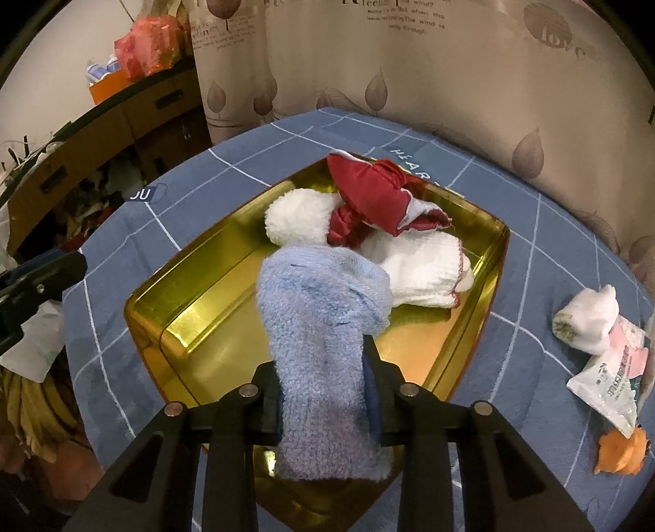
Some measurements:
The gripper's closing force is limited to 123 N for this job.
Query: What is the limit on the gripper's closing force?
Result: 123 N
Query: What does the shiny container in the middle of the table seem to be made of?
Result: Shiny gold-coloured metal
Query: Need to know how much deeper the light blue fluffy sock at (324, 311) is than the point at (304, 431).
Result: 3.3 centimeters
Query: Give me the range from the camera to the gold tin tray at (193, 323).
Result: 18.6 centimeters
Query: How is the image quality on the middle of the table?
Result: Fairly sharp and clearly lit
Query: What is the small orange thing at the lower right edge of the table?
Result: It looks like a small orange toy or figurine.
